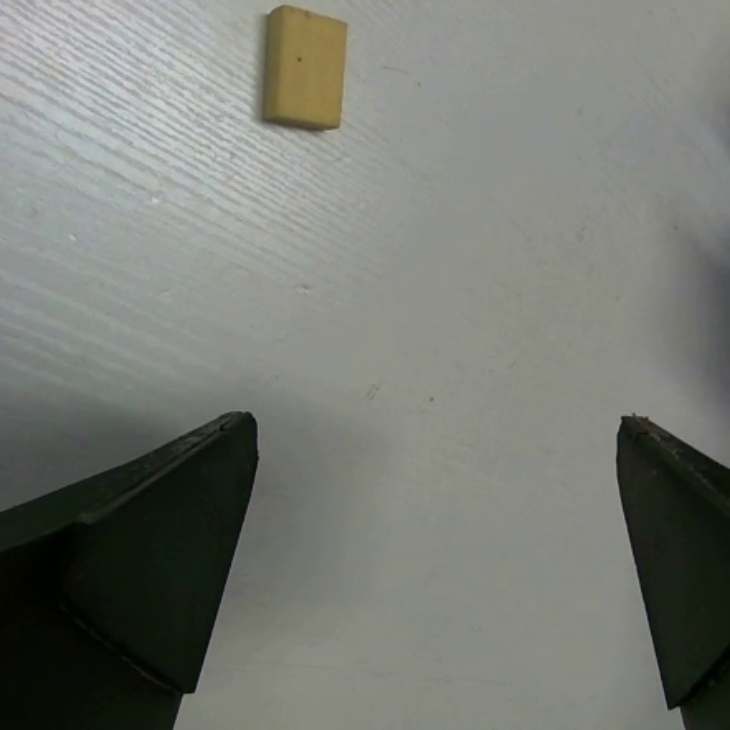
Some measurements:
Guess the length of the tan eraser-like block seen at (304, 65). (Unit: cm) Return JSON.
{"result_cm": 3.4}
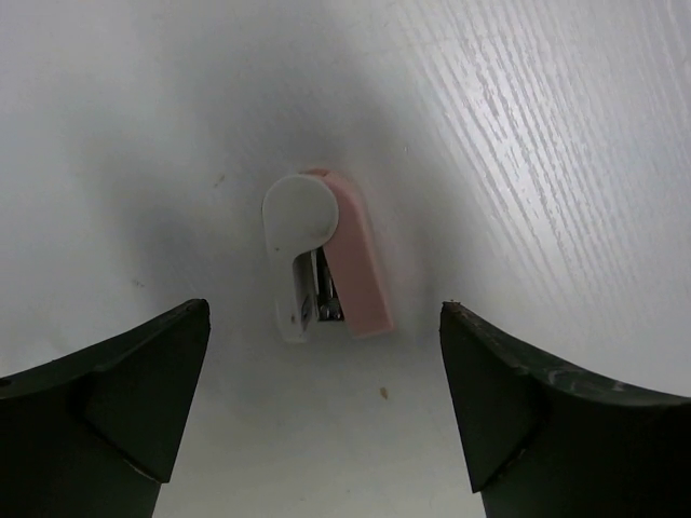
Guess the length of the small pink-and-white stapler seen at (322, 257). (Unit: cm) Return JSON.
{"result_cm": 5.6}
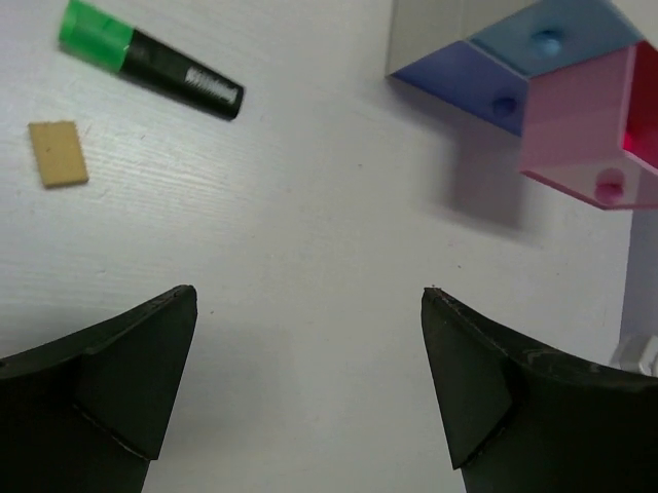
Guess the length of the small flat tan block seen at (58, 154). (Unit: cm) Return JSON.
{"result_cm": 3.3}
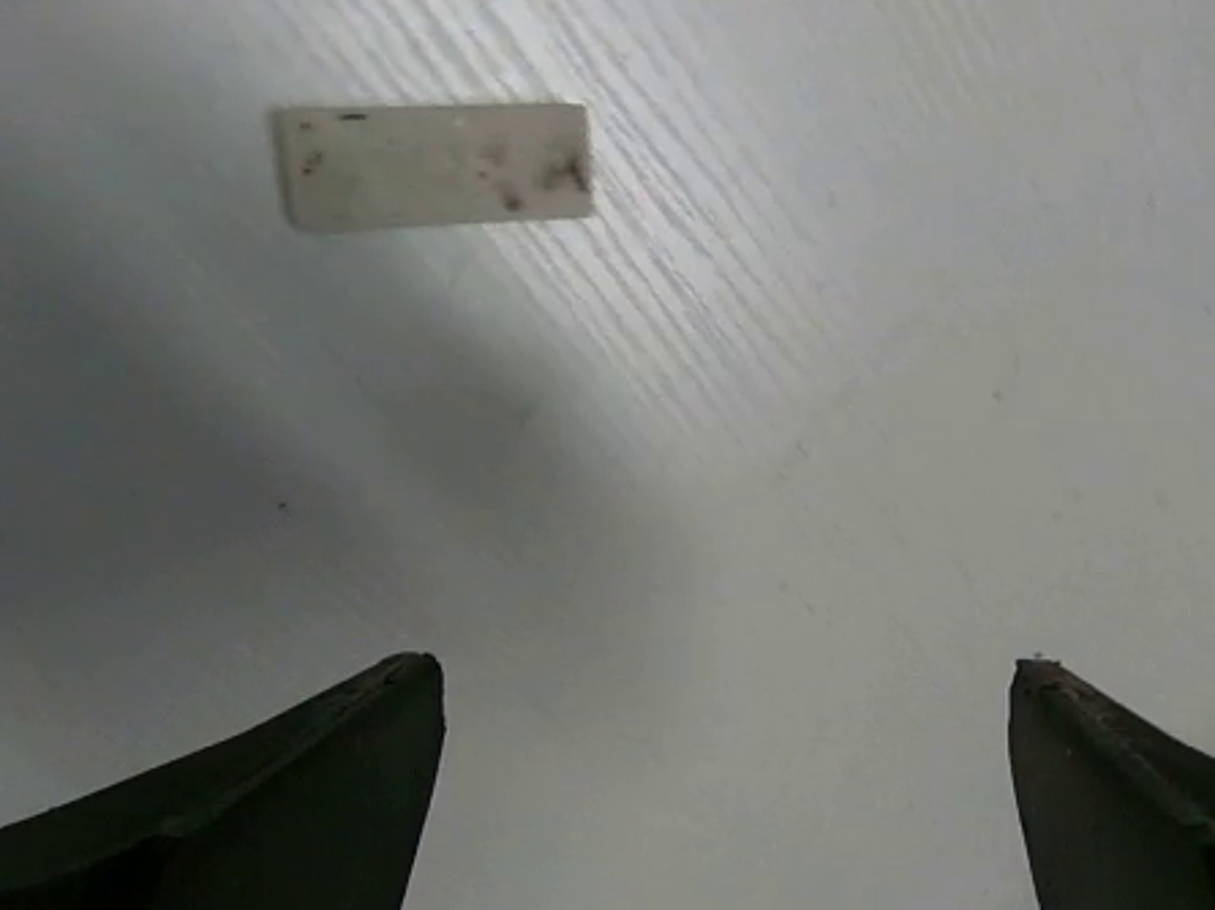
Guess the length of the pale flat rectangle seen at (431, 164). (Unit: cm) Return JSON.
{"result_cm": 5.8}
